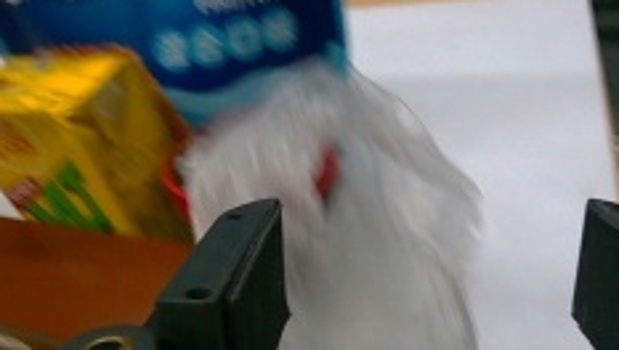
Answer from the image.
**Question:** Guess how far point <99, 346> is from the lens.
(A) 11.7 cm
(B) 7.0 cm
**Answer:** B

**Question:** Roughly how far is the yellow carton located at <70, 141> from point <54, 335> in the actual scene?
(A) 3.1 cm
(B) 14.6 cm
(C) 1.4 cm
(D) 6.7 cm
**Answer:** D

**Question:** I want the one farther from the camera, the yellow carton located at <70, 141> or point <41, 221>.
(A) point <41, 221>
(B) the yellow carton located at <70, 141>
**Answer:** A

